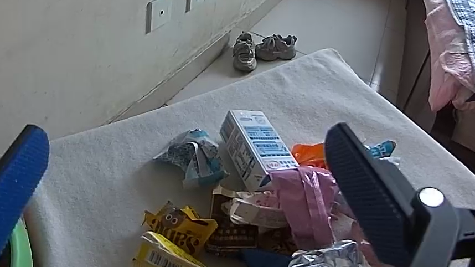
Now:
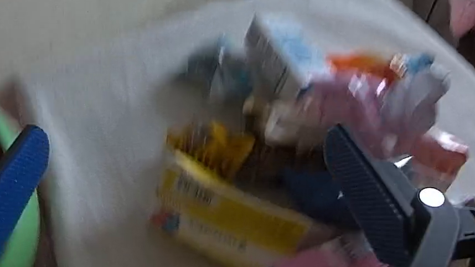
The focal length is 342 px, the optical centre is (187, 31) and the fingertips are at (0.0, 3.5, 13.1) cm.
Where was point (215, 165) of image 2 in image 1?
[185, 241]
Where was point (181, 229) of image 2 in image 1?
out of view
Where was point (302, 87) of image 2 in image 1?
[265, 176]
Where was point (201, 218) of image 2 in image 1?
out of view
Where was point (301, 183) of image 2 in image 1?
[257, 259]
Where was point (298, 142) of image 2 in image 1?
[258, 223]
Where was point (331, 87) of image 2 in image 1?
[290, 178]
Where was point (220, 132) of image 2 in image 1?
[190, 214]
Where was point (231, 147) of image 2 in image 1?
[198, 227]
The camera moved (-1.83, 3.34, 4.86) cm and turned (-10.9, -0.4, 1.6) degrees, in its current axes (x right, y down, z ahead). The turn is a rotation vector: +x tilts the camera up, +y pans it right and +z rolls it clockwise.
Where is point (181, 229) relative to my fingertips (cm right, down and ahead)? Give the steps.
In image 1: out of view, so can't triangulate
Depth ≈ 22.7 cm
Right of the camera ≈ -0.5 cm
Down from the camera ≈ 15.0 cm
Offset = (right, down, depth) - fingertips = (-0.5, 15.0, 22.7) - (0.0, 3.5, 13.1) = (-0.5, 11.5, 9.6) cm
Between the fingers? no
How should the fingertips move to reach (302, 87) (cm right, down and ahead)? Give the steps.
In image 1: (265, 176)
Lens distortion: noticeable, but triangulation still works here
Corrected for the turn = (265, 176) rotated by (10.9, 0.4, -1.6) degrees = (266, 102)
Parallax in x = 266 - 302 = -36 px
Pixels from centre = 266 - 187 = 79 px
Depth = (focal length × move right - pixels from centre × move ahead) / parallax = (342 × (-1.83) - 79 × 4.86) / (-36) = (-625.86 - 383.94) / (-36) = -1009.8 / (-36) = 28.0 cm
Right of the camera ≈ 9.9 cm
Down from the camera ≈ 4.8 cm
Offset = (right, down, depth) - fingertips = (9.9, 4.8, 28.0) - (0.0, 3.5, 13.1) = (9.9, 1.3, 14.9) cm
Between the fingers? no
